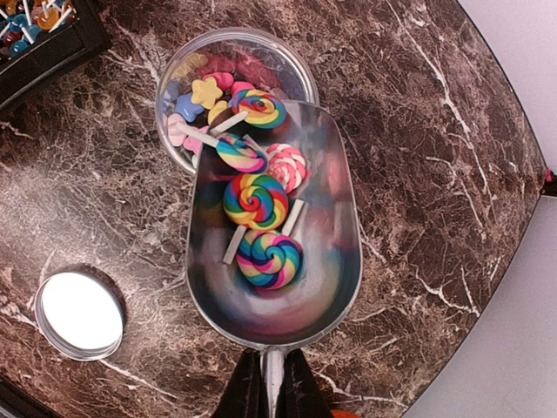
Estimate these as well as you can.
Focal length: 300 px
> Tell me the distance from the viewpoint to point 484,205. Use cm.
about 32.7 centimetres
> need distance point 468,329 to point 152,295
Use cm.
about 43.1 centimetres
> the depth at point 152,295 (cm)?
about 23.5 centimetres
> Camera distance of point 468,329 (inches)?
about 14.0 inches
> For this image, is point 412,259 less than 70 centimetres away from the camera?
yes
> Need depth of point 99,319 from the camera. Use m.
about 0.221 metres
